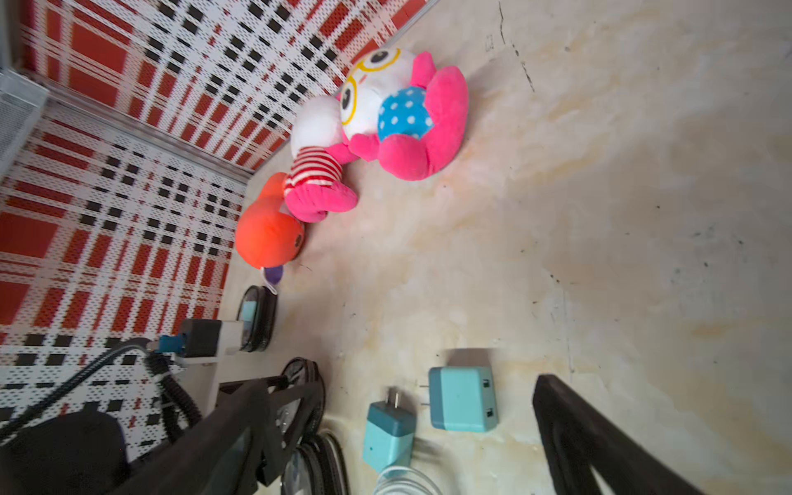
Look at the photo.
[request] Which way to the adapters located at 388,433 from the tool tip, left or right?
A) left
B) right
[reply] A) left
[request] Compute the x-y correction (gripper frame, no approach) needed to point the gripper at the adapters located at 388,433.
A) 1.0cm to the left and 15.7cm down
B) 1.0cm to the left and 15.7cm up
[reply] A) 1.0cm to the left and 15.7cm down
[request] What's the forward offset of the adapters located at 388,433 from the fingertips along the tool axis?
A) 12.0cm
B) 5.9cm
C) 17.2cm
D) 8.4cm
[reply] D) 8.4cm
